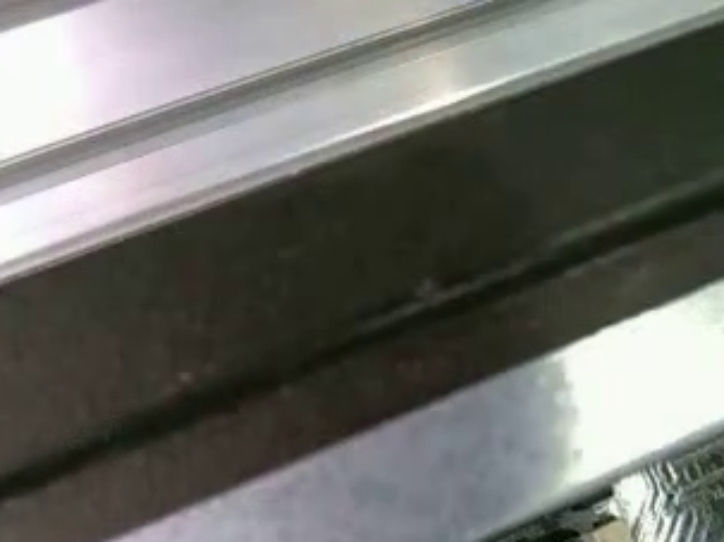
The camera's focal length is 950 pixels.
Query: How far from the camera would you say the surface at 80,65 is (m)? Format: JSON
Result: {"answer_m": 0.223}
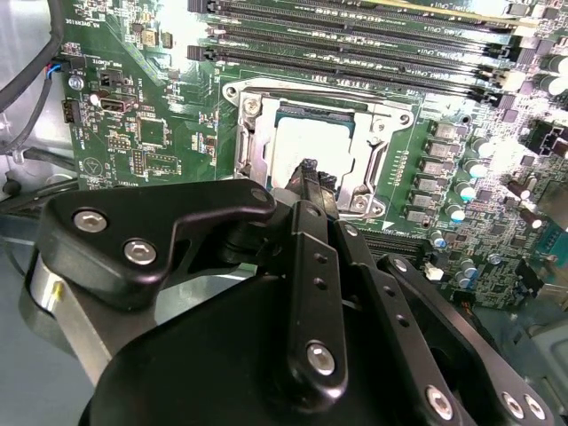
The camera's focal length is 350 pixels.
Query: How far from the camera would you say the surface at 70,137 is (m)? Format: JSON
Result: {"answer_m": 0.227}
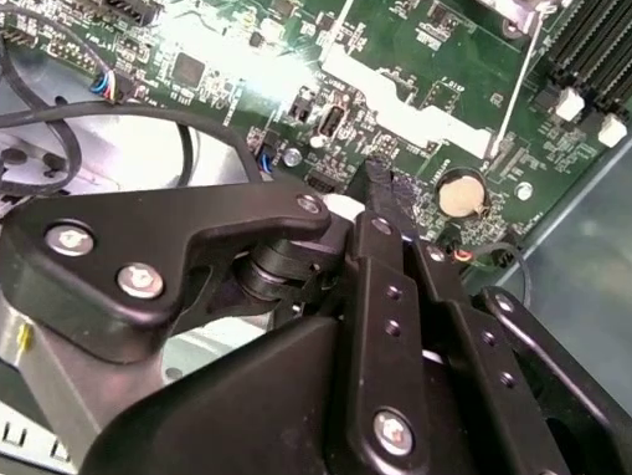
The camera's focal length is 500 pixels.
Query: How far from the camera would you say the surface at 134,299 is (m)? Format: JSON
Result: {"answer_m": 0.069}
